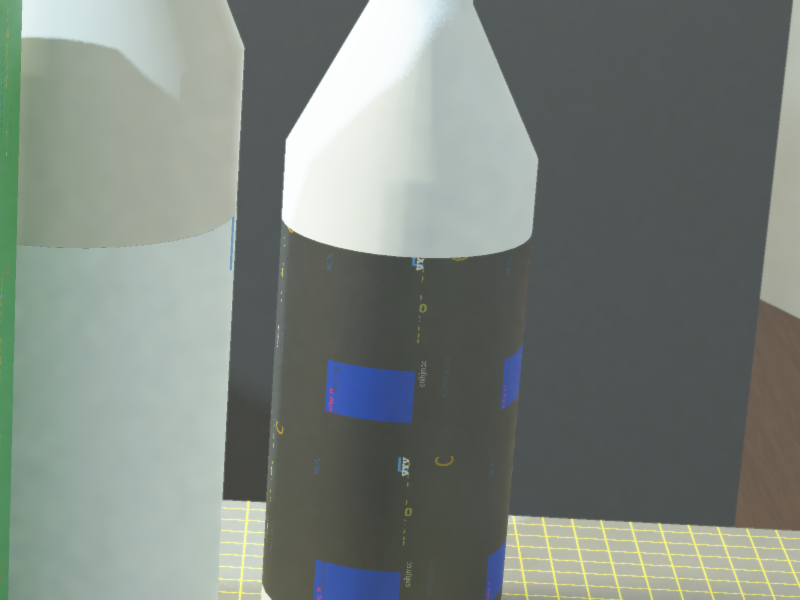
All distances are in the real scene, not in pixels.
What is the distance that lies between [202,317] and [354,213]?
0.347 ft

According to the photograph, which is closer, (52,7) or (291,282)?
(52,7)

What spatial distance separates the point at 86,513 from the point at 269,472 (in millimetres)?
152

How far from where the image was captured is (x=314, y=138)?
26.18 inches

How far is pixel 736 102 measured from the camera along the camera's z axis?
3.625 feet

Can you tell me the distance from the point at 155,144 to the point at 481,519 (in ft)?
0.631

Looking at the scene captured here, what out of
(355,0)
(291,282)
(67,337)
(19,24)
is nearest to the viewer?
(19,24)

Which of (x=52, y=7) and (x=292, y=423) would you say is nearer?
(x=52, y=7)

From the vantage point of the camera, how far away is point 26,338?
0.540 meters

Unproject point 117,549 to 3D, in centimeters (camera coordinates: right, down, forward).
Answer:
(-6.1, 5.4, 55.9)

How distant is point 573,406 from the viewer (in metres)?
1.143

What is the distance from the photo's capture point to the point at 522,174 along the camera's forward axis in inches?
26.27

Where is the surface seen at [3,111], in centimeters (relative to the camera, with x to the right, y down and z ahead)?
(-7.5, -3.6, 48.9)

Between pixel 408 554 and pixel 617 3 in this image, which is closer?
pixel 408 554

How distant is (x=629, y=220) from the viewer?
3.671 ft

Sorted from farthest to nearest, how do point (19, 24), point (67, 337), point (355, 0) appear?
point (355, 0)
point (67, 337)
point (19, 24)

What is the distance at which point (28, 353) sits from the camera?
1.776 ft

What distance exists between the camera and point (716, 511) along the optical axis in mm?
1160

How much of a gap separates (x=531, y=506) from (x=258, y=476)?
122 mm

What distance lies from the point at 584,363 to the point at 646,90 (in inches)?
4.89

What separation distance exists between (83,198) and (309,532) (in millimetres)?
179

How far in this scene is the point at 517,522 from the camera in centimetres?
81.1

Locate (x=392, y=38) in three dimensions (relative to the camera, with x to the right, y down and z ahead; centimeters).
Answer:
(-0.2, -6.6, 65.9)
